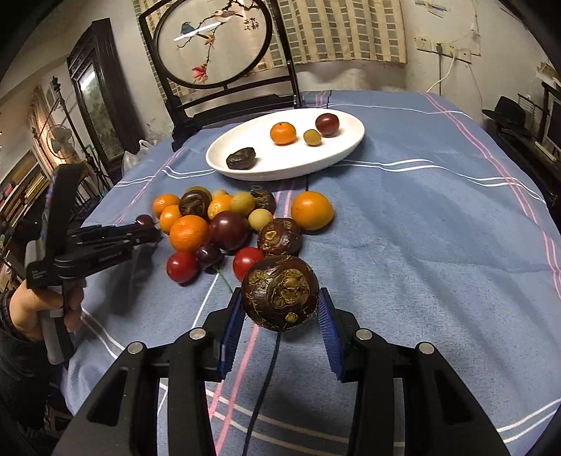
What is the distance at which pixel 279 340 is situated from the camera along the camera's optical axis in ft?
0.471

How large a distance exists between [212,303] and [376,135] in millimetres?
353

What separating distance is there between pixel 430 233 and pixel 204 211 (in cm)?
23.8

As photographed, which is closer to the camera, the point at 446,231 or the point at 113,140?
the point at 446,231

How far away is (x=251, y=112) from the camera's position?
0.469 m

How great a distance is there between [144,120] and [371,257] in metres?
1.859

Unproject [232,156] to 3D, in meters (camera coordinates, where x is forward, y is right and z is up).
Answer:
(0.294, -0.072, 0.119)

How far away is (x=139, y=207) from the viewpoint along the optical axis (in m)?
0.327

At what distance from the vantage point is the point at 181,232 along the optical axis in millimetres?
202

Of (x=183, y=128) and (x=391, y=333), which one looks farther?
(x=183, y=128)

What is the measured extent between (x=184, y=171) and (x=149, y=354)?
0.386 metres

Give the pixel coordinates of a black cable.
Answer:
(267, 379)

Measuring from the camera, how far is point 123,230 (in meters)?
0.214

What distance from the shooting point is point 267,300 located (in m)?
0.102

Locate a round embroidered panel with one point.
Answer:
[214,46]

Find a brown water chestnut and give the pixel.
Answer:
(281,291)

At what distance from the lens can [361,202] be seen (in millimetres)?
213

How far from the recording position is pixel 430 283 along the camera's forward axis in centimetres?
13.5

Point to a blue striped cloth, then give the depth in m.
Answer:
[421,228], 0.178 m

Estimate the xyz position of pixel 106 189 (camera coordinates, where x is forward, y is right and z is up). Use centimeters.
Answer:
(168.4, -185.8, 52.4)

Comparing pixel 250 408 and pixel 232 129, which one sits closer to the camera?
pixel 250 408
